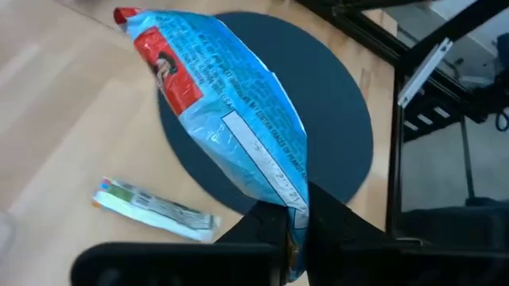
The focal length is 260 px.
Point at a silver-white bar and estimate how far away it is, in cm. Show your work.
Pixel: (155, 208)
Endpoints: (99, 189), (214, 232)
Size in the image = √((214 − 99)² + (232 − 189)²) = 123 px
Actual size ≈ 13.3 cm
Distance from the camera = focal length × actual size / size in the image = 260 × 13.3 / 123 = 28.1 cm
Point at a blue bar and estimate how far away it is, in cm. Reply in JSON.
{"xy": [227, 119], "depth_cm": 8.1}
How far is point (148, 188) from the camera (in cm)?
30.7
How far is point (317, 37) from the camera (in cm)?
53.9
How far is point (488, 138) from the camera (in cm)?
234.9
